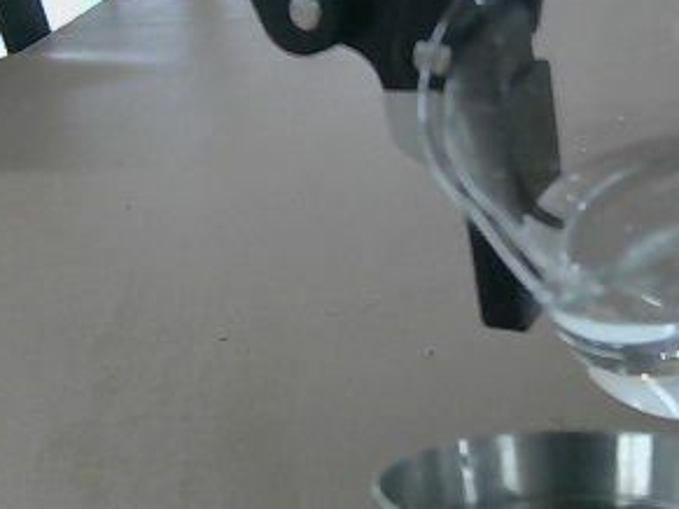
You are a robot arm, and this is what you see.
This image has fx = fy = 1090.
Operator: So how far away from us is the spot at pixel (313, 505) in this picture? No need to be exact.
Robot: 15in
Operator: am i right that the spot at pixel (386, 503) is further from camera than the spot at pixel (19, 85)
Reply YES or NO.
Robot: NO
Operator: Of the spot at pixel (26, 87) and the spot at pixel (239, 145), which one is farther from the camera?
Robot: the spot at pixel (26, 87)
